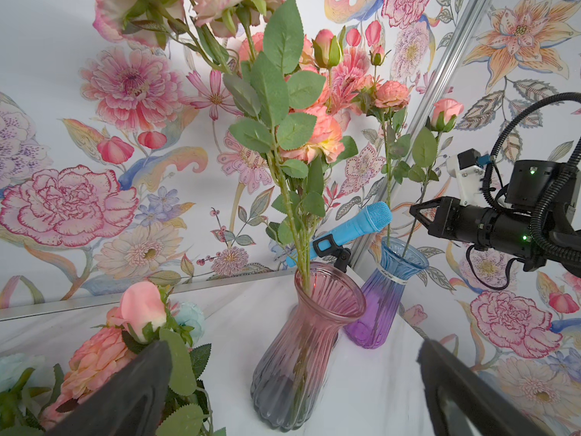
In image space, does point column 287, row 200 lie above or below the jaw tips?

above

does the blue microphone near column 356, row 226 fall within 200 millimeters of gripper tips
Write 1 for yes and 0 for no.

0

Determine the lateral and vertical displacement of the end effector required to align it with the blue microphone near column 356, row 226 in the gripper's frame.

right: 111 millimeters; down: 146 millimeters

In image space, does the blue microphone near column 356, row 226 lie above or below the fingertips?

above

